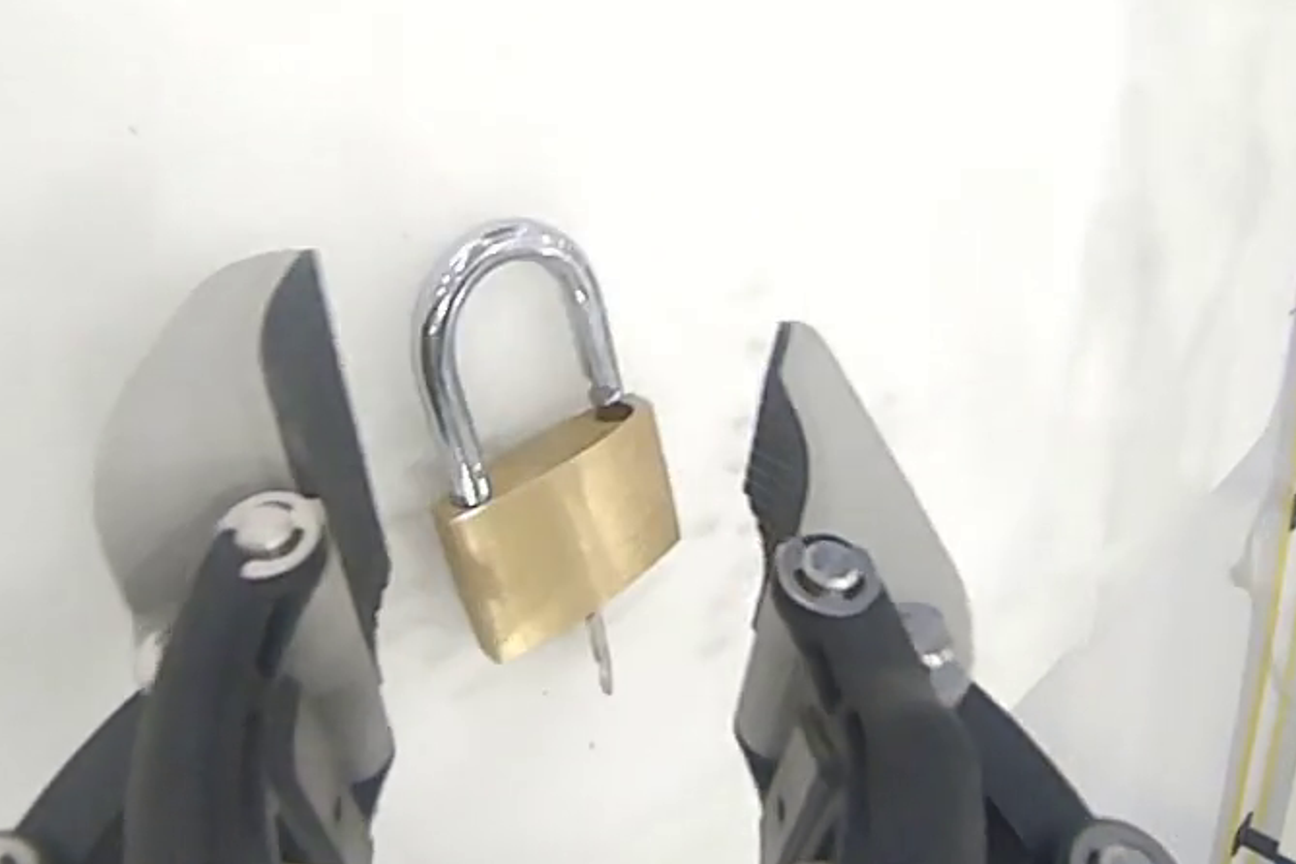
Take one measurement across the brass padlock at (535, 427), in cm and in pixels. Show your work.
Physical size ~ 7.3 cm
Endpoints: (488, 226), (581, 622)
Size in pixels = sqrt((581 - 488)**2 + (622 - 226)**2) = 407 px
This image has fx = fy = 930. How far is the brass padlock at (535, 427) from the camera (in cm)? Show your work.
Depth = focal length * physical size / size in pixels = 930 * 7.3 / 407 = 16.7 cm
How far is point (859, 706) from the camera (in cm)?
7.4
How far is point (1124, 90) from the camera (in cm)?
27.8
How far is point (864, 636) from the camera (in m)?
0.08
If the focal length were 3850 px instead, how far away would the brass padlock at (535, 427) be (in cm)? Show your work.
Depth = focal length * physical size / size in pixels = 3850 * 7.3 / 407 = 69.1 cm
